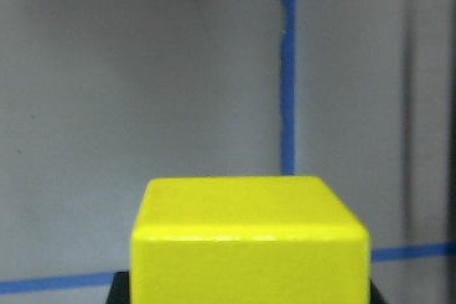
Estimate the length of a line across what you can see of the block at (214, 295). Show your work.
Physical span ≈ 5.0 cm
Opposite edges: (131, 295), (368, 295)
Apparent span = 368 - 131 = 237 px
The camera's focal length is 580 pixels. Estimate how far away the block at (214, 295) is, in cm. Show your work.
Depth = focal length · physical span / apparent span = 580 · 5.0 / 237 = 12.2 cm
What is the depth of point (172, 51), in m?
0.376
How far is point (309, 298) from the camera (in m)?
0.123
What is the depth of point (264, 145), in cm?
39.8
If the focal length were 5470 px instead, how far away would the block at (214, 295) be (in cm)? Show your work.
Depth = focal length · physical span / apparent span = 5470 · 5.0 / 237 = 115.4 cm
